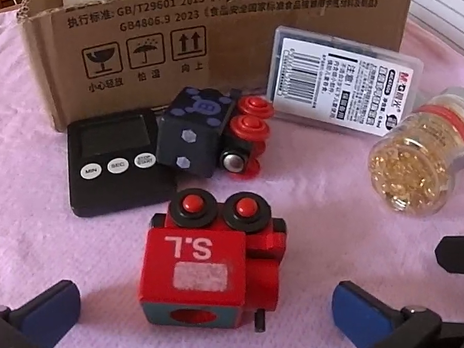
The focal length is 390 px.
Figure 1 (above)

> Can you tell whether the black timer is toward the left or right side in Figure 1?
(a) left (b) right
a
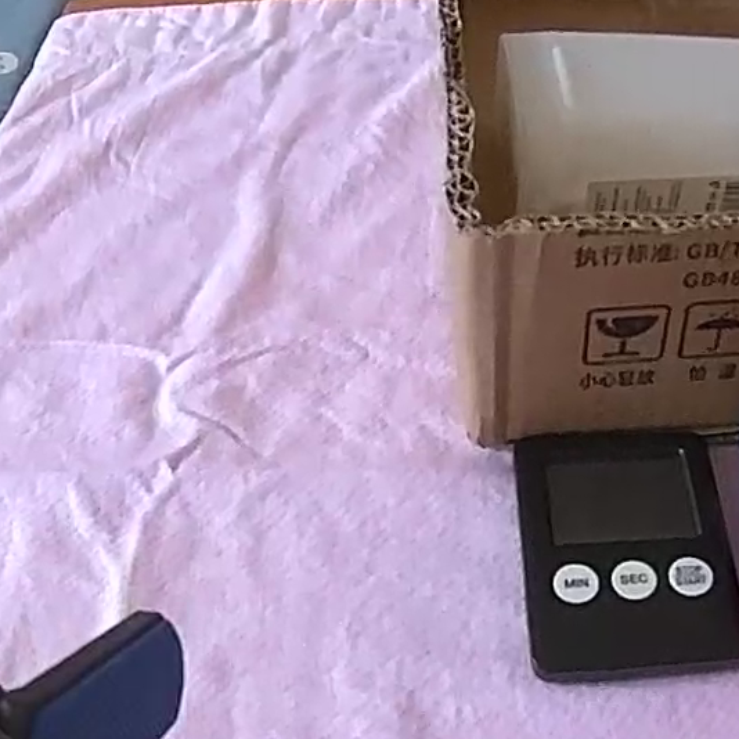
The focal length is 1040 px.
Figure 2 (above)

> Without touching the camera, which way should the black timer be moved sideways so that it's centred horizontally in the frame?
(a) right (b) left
b
